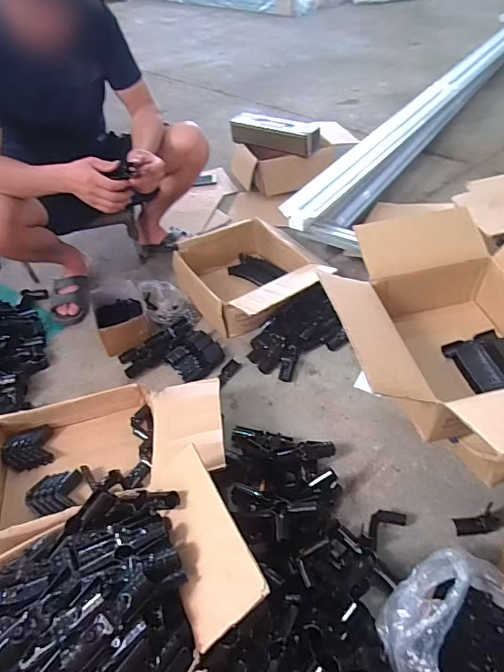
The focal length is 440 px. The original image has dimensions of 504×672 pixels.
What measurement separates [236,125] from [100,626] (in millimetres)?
1680

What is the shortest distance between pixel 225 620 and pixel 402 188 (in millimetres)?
1650

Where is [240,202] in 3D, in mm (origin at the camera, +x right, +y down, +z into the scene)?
(-46, -523, 1718)

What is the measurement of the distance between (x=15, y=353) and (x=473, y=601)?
46.05 inches

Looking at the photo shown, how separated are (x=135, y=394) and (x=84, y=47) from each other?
88.6 cm

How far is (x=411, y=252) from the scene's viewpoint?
0.927 meters

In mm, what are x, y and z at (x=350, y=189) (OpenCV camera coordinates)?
(314, -465, 1388)

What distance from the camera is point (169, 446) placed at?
0.821 m

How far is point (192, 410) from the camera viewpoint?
87.6cm

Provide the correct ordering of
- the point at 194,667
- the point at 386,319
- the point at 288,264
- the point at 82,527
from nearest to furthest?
the point at 194,667 → the point at 82,527 → the point at 386,319 → the point at 288,264

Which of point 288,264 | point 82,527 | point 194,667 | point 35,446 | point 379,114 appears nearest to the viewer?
point 194,667

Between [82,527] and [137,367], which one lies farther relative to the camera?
[137,367]

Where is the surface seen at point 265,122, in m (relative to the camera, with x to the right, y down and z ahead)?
(0.054, -0.833, 1.706)

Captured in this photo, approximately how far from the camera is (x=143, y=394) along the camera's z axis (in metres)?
0.968

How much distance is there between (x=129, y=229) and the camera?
55.22 inches

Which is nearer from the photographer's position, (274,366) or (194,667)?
(194,667)

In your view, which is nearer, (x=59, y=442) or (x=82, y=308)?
(x=59, y=442)

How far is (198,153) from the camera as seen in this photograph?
1251 millimetres

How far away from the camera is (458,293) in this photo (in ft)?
3.182

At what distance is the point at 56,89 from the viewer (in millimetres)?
1138

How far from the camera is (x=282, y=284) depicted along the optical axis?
1113mm

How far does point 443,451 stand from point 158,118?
43.59 inches

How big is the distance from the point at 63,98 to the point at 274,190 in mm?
809
